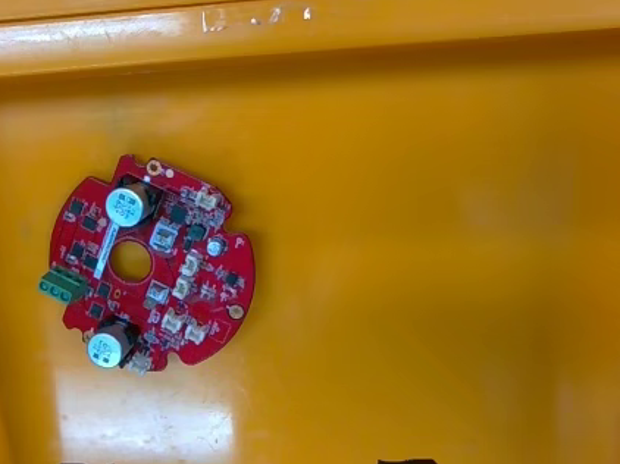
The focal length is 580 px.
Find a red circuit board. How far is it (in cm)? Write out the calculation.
Position in the image: (219, 298)
Endpoints: (61, 208), (242, 321)
Size in the image = √((242 − 61)² + (321 − 208)²) = 213 px
True size ≈ 9.1 cm
Depth = focal length × true size / size in the image = 580 × 9.1 / 213 = 24.8 cm
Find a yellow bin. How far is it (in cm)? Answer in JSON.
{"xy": [425, 171], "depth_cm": 24.0}
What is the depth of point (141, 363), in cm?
25.4
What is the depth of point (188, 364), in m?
0.269
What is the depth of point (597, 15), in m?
0.162
